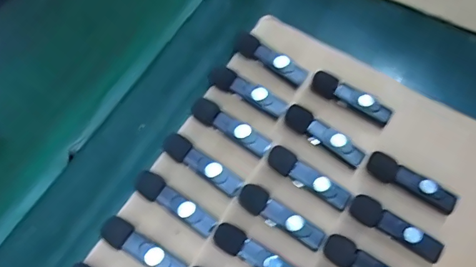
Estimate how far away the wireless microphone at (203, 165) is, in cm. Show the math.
Edges: (165, 138), (238, 191)
Physical size across the line of sight ≈ 6.5 cm
Size in pixels = √((238 - 165)² + (191 - 138)²) = 90 px
Focal length ≈ 430 px
Distance from the camera = focal length × physical size / size in pixels = 430 × 6.5 / 90 = 31.1 cm
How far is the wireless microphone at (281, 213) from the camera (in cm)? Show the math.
Edges: (241, 189), (320, 246)
Physical size across the line of sight ≈ 6.7 cm
Size in pixels = √((320 - 241)² + (246 - 189)²) = 97 px
Distance from the camera = focal length × physical size / size in pixels = 430 × 6.7 / 97 = 29.7 cm
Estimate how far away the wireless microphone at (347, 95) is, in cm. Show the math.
Edges: (313, 77), (390, 118)
Physical size across the line of sight ≈ 6.7 cm
Size in pixels = √((390 - 313)² + (118 - 77)²) = 87 px
Distance from the camera = focal length × physical size / size in pixels = 430 × 6.7 / 87 = 33.1 cm
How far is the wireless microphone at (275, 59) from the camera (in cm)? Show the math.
Edges: (237, 38), (304, 79)
Physical size across the line of sight ≈ 6.4 cm
Size in pixels = √((304 - 237)² + (79 - 38)²) = 79 px
Distance from the camera = focal length × physical size / size in pixels = 430 × 6.4 / 79 = 34.8 cm
